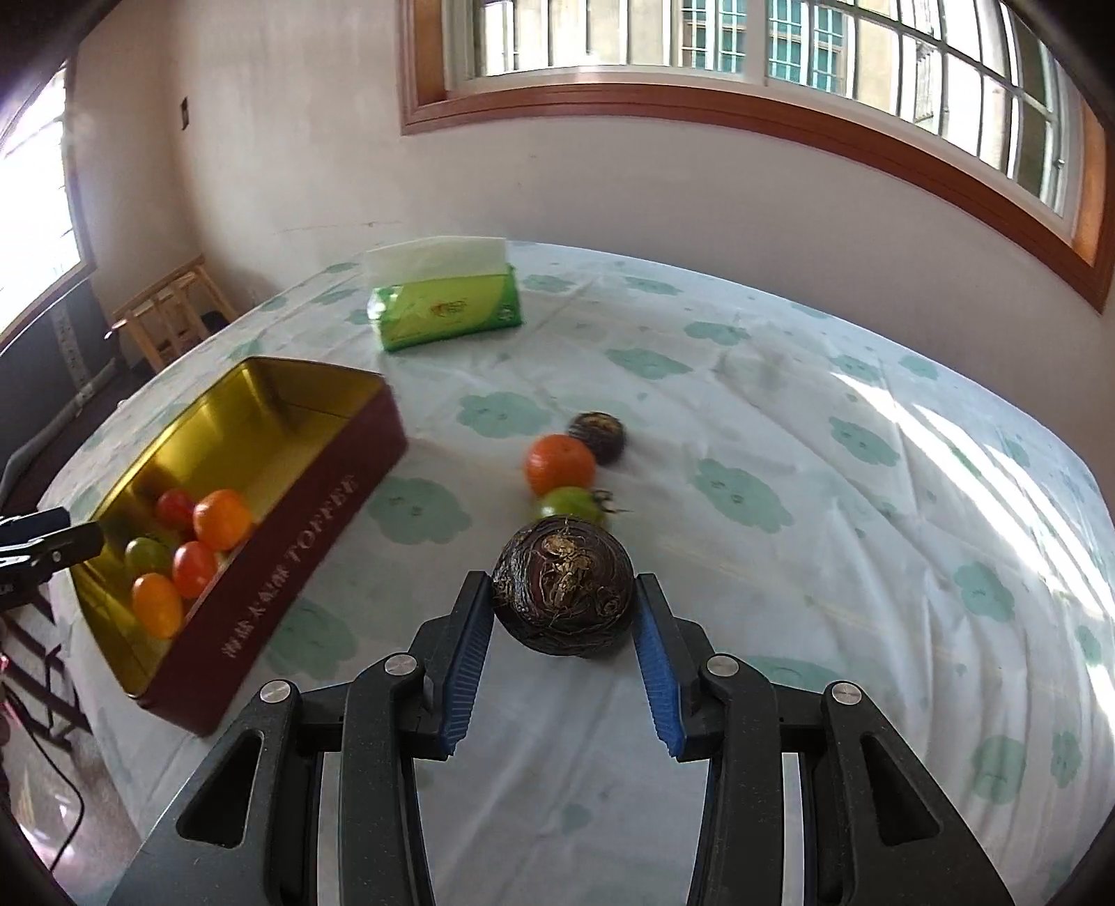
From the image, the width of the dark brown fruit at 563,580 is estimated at four centimetres.
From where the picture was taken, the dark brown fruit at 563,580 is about ten centimetres away.
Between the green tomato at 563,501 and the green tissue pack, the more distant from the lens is the green tissue pack.
